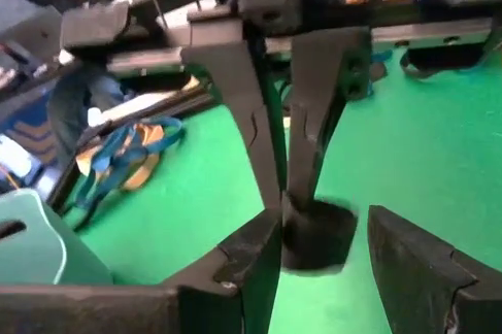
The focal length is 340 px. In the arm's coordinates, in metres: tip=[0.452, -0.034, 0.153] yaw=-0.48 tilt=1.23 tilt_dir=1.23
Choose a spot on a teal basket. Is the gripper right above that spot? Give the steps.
Teal basket: at (25, 249)
Spot straight below the gripper: (339, 240)
Gap right in the image ≈ -0.341 m
Gap up in the image ≈ 0.121 m (measured parallel to the ground, though from here the point appears below the landing spot)
Image right, in the arm's axes = (cos(yaw), sin(yaw)) = (cos(-0.48), sin(-0.48)) = (0.887, -0.462)
Image up, in the arm's axes = (-sin(yaw), cos(yaw)) = (0.462, 0.887)
Move = gap right × image right + gap up × image up = -0.341 × (0.887, -0.462) + 0.121 × (0.462, 0.887) = (-0.247, 0.265) m
Target = tip + move = (0.452, -0.034) + (-0.247, 0.265) = (0.205, 0.231) m
Length of the move = √((-0.247)² + 0.265²) = 0.362 m
Lined up (within 0.02 m)? 0.362 ≥ 0.02, so no
